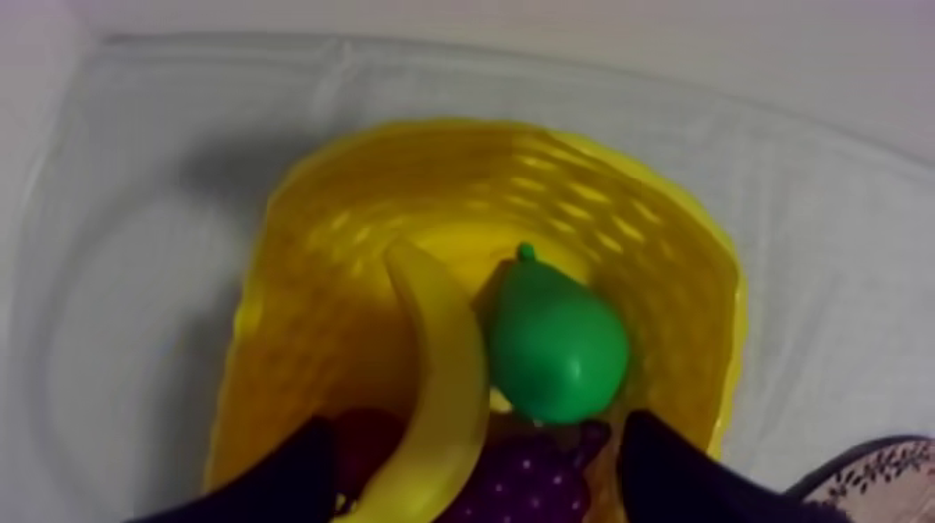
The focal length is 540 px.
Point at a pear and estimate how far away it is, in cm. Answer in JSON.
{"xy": [557, 348], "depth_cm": 21.6}
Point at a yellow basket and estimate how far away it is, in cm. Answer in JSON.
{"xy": [656, 237], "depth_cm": 19.6}
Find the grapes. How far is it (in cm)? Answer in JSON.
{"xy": [532, 484], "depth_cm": 20.8}
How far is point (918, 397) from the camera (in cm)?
25.4
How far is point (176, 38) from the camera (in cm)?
31.0
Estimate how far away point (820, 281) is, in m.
0.268
